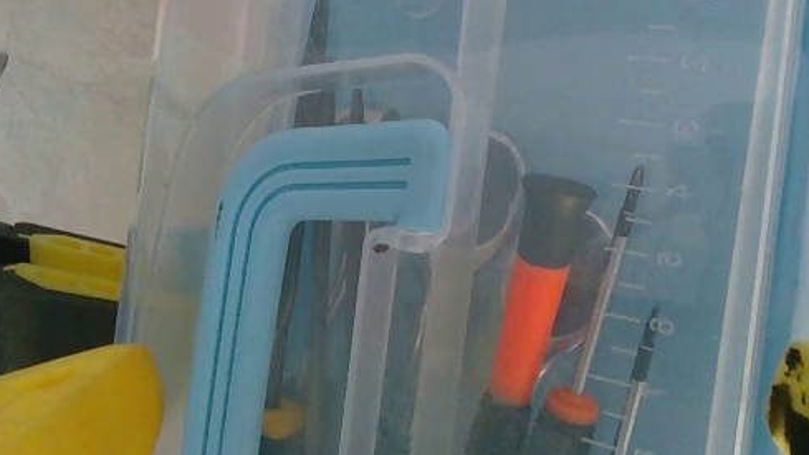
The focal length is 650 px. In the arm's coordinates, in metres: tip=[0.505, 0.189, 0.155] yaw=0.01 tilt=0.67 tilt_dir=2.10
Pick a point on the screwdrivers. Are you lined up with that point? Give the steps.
Screwdrivers: pixel (533, 313)
Going straight down, the gripper lands at: (549, 324)
Offset right in the image: about -0.004 m
Offset up in the image: about 0.003 m
Image right, in the arm's axes = (cos(yaw), sin(yaw)) = (cos(0.01), sin(0.01)) = (1.000, 0.010)
Image up, in the arm's axes = (-sin(yaw), cos(yaw)) = (-0.010, 1.000)
Move = offset right * image right + offset up * image up = -0.004 * (1.000, 0.010) + 0.003 * (-0.010, 1.000) = (-0.004, 0.003) m
Target = tip + move = (0.505, 0.189) + (-0.004, 0.003) = (0.501, 0.192) m
Distance to move = sqrt((-0.004)^2 + 0.003^2) = 0.005 m
Lined up (within 0.02 m)? 0.005 < 0.02, so yes
